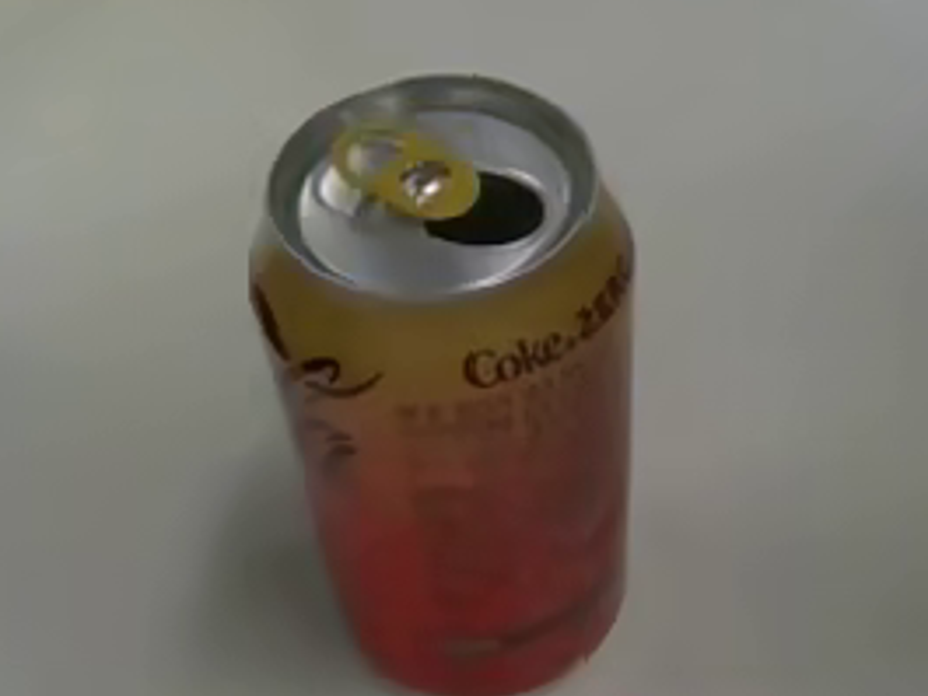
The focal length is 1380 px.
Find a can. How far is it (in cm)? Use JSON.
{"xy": [442, 320], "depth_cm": 21.0}
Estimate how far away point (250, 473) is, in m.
0.344
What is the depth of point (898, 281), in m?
0.373
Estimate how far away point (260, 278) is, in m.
0.225
